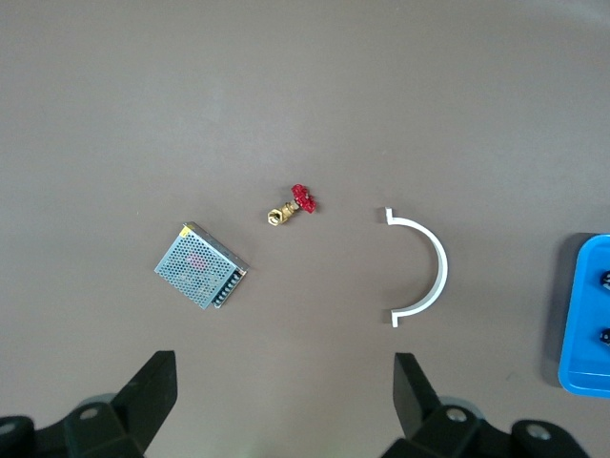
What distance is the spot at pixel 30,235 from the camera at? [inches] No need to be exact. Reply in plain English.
The spot at pixel 30,235 is at a depth of 27 in.
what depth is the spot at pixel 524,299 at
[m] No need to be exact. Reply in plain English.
Relative to the camera, the spot at pixel 524,299 sits at a depth of 0.61 m.
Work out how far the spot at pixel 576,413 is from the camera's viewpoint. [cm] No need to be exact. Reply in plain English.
From where the picture was taken, the spot at pixel 576,413 is about 63 cm away.
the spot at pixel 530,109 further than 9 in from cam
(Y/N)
Y
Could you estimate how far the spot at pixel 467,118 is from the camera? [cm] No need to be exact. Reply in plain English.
Seen from the camera, the spot at pixel 467,118 lies at a depth of 58 cm.
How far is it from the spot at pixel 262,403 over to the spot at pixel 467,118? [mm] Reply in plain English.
The distance from the spot at pixel 262,403 to the spot at pixel 467,118 is 607 mm.
